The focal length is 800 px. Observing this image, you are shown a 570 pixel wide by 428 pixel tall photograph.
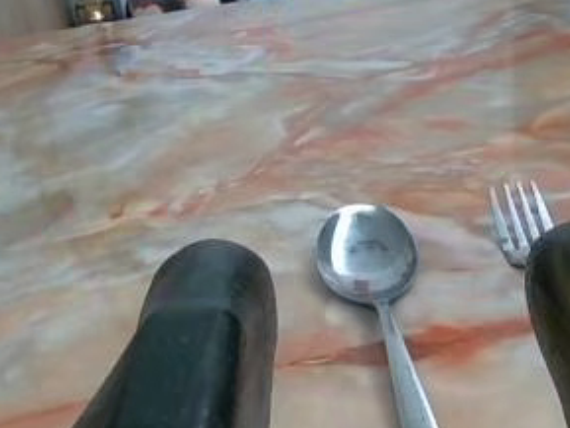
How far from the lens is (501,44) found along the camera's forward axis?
1.996 feet

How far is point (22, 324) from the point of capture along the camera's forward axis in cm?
30.1

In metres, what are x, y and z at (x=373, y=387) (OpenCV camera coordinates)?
(0.026, 0.051, 0.226)

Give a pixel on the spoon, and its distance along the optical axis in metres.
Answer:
[397, 350], 0.233 metres

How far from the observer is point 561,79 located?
1.598 feet

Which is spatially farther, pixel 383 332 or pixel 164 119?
pixel 164 119

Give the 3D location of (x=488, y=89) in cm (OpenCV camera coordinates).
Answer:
(12.6, -7.6, 49.5)

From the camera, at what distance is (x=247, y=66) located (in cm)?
67.9

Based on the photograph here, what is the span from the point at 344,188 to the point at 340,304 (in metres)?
0.111

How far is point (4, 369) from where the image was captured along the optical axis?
0.273 m

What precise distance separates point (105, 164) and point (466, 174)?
21.3cm

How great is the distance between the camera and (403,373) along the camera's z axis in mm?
222

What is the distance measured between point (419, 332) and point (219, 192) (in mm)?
172

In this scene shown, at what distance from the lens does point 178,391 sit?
64 millimetres

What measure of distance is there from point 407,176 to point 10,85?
50.2 centimetres

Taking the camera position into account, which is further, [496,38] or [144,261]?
[496,38]

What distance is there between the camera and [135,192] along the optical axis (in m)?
0.416

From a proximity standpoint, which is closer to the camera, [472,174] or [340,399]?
[340,399]
